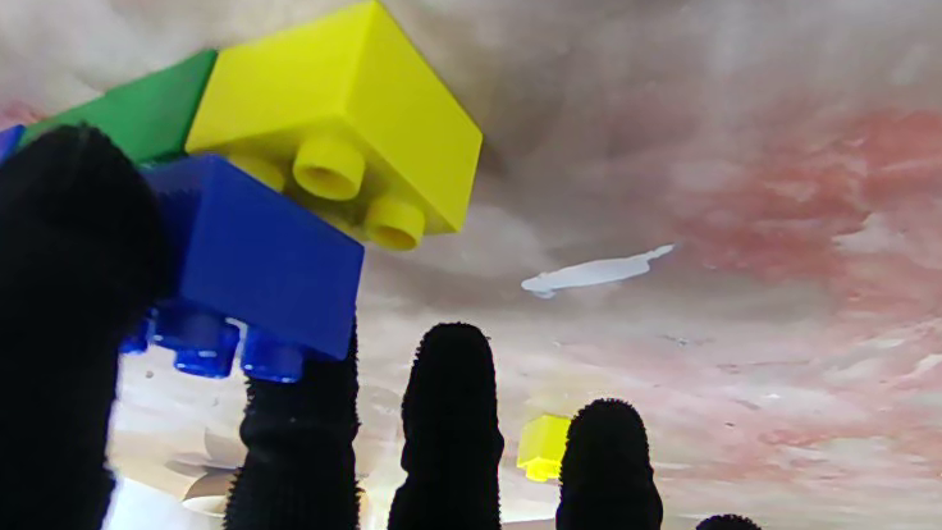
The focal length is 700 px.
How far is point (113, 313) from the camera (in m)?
0.070
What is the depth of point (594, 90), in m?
0.105
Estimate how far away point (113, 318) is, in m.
0.070
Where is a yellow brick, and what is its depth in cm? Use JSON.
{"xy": [333, 115], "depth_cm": 9.0}
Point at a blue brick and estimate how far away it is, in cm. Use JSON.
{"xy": [271, 265], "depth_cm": 10.8}
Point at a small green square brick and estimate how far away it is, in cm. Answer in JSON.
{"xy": [140, 112], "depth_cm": 11.7}
